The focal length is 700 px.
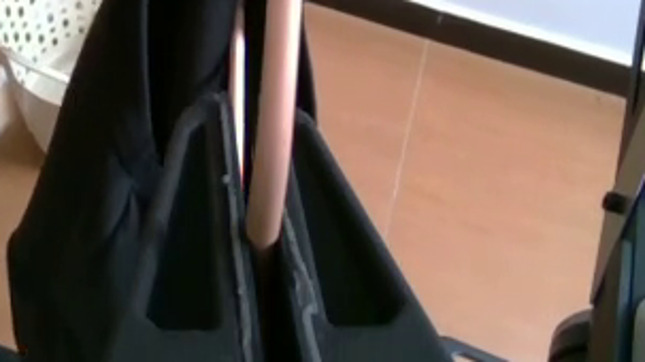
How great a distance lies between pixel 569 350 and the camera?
1.421ft

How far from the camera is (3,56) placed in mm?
1055

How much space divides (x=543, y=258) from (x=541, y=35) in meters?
0.502

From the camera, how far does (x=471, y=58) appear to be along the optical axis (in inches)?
65.11

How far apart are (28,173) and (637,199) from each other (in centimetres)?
113.5

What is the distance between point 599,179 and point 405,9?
21.25 inches

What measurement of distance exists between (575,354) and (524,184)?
111.0 centimetres

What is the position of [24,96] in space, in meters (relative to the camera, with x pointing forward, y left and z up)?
(1.131, 0.518, 0.146)

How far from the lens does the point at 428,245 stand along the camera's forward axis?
1.384 m

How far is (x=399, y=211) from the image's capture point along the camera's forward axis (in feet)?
4.618

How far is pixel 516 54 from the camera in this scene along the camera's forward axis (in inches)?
64.40

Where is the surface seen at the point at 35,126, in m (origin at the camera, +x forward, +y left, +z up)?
(1.232, 0.542, 0.102)

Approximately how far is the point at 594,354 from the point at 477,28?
134.1cm

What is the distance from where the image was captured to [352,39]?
1.627 metres

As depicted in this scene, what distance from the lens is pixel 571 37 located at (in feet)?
5.202

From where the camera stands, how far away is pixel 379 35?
5.399 feet

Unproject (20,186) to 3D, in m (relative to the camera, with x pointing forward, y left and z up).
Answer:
(1.238, 0.573, -0.011)
